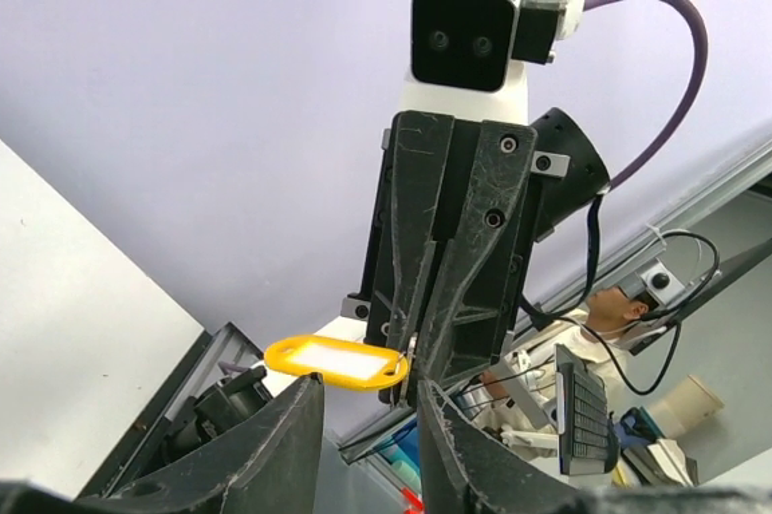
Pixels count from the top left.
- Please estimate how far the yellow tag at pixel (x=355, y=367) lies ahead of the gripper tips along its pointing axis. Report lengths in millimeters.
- about 7 millimeters
